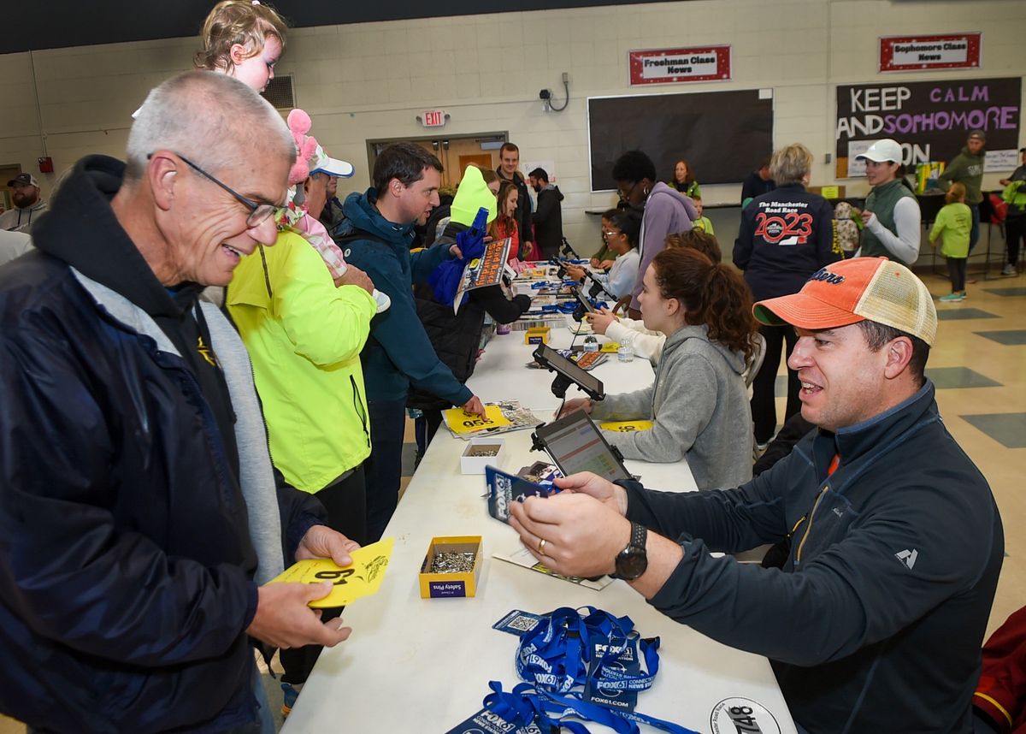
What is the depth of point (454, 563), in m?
1.65
